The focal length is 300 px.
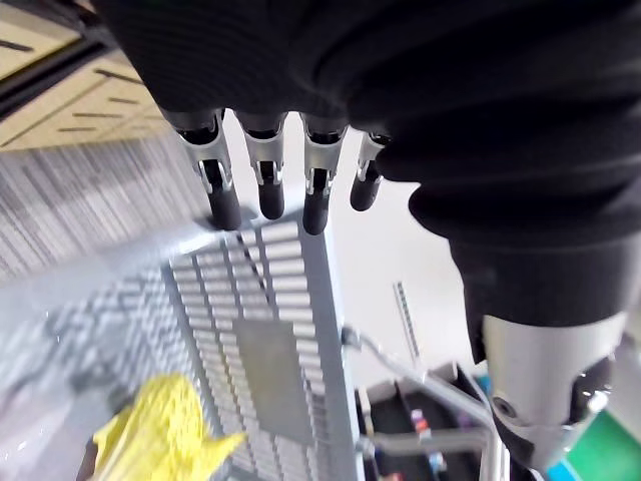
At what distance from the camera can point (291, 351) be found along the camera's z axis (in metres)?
0.269

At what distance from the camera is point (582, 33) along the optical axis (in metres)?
0.045

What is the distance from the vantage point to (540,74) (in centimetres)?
4.4

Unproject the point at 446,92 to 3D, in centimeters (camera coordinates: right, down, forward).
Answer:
(1.9, -2.6, 4.9)

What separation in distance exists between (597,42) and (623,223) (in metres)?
0.045

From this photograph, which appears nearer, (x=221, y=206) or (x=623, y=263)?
(x=623, y=263)

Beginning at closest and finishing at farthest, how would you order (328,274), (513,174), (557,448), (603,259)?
(513,174) < (603,259) < (557,448) < (328,274)

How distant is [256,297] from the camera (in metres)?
0.274

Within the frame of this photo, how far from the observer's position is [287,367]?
10.94 inches

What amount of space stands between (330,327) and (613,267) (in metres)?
0.186

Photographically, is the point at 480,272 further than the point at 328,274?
No

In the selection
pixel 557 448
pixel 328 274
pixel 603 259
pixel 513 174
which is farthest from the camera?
pixel 328 274

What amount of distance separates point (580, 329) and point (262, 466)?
14.89 inches

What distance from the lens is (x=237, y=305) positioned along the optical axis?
0.948 ft

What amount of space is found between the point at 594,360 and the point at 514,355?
25mm

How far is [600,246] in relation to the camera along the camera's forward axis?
0.076 m

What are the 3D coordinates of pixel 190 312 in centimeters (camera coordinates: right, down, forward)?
(-14.9, 6.5, 32.8)

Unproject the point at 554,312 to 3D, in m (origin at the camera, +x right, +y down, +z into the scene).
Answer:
(0.072, 0.019, 0.097)

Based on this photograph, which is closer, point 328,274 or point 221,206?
point 221,206

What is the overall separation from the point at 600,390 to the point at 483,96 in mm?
132

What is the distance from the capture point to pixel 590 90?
0.045 m

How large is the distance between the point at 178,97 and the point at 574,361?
0.152m

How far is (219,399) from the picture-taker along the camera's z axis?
1.150 ft
